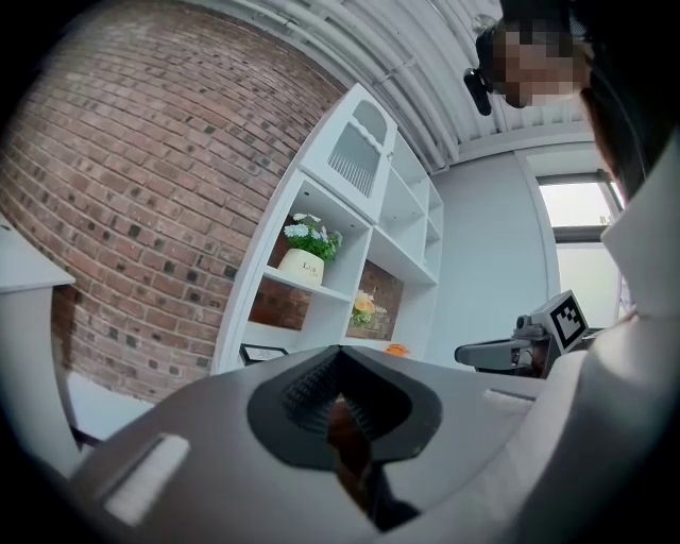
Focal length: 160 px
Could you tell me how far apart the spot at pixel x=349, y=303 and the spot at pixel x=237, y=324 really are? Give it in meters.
0.293 meters

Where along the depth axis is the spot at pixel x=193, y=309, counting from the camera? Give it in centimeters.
43.1 centimeters

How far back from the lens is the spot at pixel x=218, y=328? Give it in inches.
18.9 inches

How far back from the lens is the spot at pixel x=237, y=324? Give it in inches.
10.8 inches

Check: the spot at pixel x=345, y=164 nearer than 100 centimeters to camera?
yes

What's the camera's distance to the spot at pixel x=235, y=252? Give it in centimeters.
52.7 centimeters

